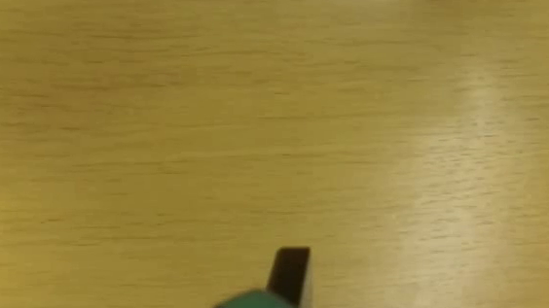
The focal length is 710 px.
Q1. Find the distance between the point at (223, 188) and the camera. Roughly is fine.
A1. Roughly 35 centimetres

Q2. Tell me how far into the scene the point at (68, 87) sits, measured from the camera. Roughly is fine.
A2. Roughly 35 centimetres

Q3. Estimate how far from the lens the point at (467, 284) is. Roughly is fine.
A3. Roughly 35 centimetres

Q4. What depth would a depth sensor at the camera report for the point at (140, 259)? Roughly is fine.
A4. Roughly 36 centimetres

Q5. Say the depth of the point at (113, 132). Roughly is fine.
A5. Roughly 35 centimetres

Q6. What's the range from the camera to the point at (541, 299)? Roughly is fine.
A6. Roughly 35 centimetres

